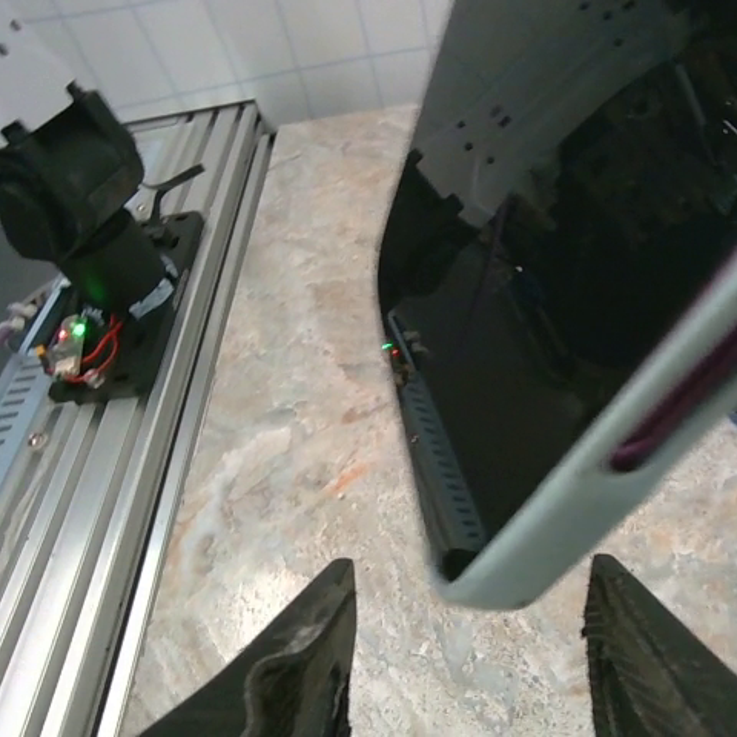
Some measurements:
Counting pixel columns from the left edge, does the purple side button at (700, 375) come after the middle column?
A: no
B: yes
B: yes
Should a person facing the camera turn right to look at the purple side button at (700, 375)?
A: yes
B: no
B: no
